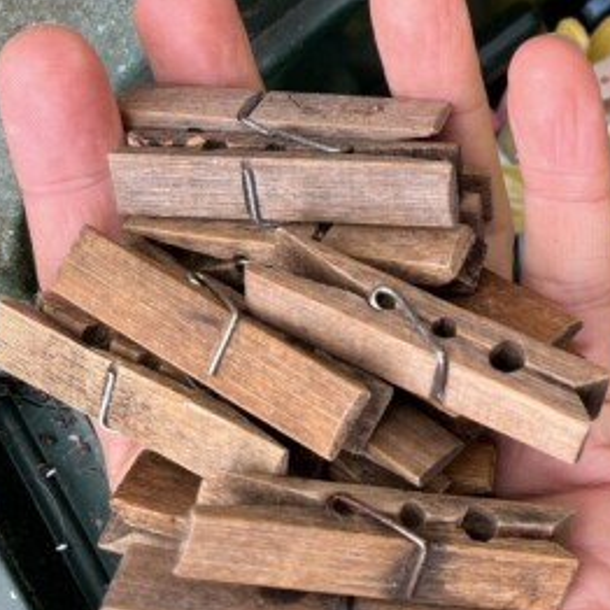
distance camera the wooden clothespin seen at (x=376, y=543)
Answer: About 47.1 centimetres
Quick one: depth of the spot at pixel (x=112, y=122)?
Answer: About 51.3 centimetres
The spot at pixel (x=19, y=536) is how far from the camera?
Answer: About 53.3 centimetres
